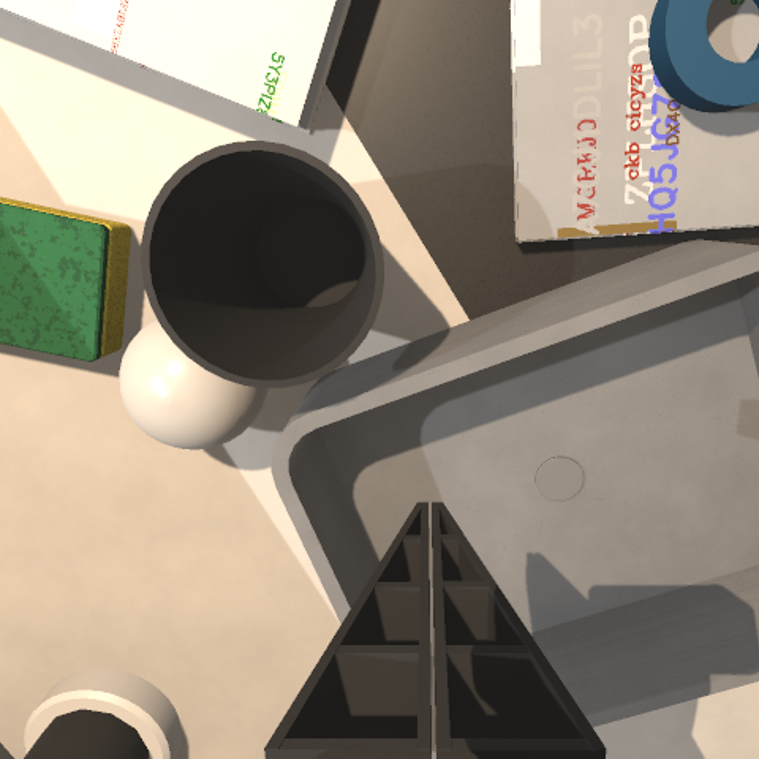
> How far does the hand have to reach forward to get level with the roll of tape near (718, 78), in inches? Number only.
5.2
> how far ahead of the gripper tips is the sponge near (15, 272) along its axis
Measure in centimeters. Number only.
13.6
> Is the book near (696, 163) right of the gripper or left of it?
right
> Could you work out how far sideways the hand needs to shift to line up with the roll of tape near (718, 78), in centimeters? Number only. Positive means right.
+11.9
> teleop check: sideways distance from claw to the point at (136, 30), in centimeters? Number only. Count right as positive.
-12.3
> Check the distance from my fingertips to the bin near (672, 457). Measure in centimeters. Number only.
21.4
